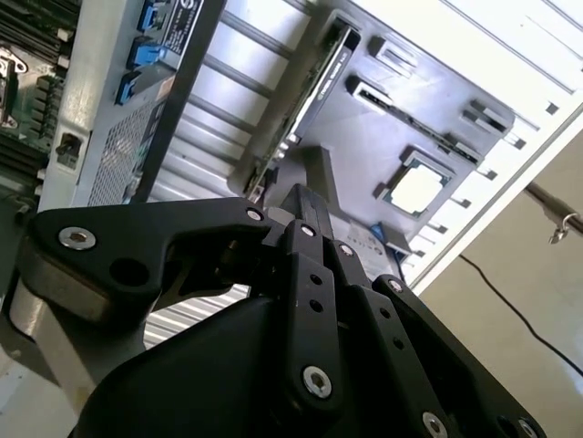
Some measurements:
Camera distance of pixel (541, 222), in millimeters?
Pixel (541, 222) sits about 1441 mm away.
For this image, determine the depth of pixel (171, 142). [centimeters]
Roughly 36.4 cm.
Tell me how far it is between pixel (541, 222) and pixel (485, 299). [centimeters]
About 43.5 cm, straight-line.
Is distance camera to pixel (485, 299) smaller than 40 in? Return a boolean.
False
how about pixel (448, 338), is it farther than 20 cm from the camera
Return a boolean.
False
